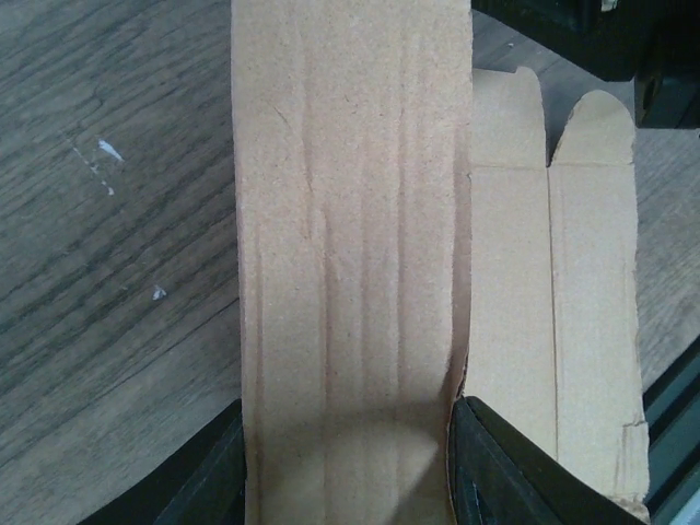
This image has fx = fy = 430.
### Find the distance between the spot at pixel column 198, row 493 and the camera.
Close to 6.1 centimetres.

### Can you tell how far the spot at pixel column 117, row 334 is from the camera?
About 17.8 centimetres from the camera.

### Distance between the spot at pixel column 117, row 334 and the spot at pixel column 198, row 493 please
I'd say 14.0 centimetres.

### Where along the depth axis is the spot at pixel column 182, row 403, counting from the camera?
Depth: 18.3 centimetres.

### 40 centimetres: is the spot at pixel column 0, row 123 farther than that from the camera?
No

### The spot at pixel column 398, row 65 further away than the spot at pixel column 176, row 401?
No

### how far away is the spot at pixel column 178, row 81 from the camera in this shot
18.7 centimetres.

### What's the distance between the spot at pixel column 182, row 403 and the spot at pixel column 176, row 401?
I get 0.2 centimetres.

